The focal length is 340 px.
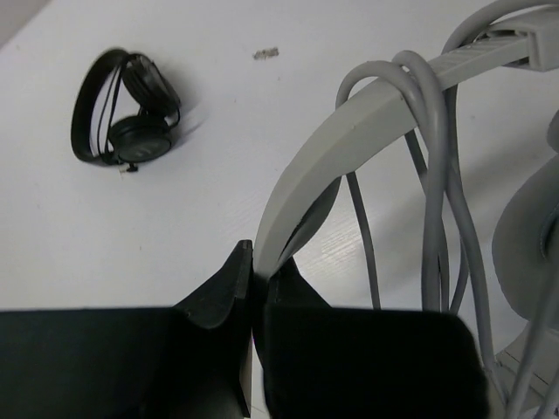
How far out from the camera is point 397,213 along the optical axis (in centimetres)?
33.3

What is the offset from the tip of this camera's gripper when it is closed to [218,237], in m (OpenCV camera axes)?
(-0.063, 0.012, 0.244)

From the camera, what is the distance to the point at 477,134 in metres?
0.316

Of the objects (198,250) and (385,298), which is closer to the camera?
(385,298)

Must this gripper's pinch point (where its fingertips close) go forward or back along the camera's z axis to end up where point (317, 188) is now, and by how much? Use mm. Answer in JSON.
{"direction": "back", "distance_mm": 58}

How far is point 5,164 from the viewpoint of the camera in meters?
0.524

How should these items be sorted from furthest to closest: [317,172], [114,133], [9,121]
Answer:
[9,121]
[114,133]
[317,172]

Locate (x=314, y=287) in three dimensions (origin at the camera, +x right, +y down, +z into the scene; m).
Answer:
(0.036, 0.077, 0.352)

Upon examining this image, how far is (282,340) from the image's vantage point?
32 millimetres

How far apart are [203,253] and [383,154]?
0.741 feet

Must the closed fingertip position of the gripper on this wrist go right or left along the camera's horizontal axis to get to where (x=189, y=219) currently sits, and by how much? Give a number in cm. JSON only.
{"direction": "left", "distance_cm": 10.1}

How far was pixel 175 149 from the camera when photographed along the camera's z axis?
1.392ft

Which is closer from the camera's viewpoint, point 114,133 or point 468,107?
point 468,107

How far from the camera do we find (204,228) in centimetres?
40.0

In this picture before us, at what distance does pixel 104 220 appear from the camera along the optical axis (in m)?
0.450

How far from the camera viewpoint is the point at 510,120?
30.8 centimetres

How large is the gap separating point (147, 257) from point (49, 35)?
389 mm

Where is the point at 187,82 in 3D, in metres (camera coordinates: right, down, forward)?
(-0.115, -0.163, 0.428)

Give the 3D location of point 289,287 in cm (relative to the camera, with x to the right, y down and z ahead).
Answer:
(0.3, 2.0, 9.3)

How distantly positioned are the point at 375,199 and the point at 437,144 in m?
0.268

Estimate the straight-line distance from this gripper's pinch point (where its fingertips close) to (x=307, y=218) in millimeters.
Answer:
56

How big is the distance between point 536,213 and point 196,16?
0.432m

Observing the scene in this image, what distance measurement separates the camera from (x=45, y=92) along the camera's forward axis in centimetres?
51.0

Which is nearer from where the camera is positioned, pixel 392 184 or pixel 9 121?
pixel 392 184

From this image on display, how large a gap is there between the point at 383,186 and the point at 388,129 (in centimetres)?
26.8

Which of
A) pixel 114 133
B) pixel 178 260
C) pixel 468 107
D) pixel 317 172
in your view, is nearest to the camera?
pixel 317 172

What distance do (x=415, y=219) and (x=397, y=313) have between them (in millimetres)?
315
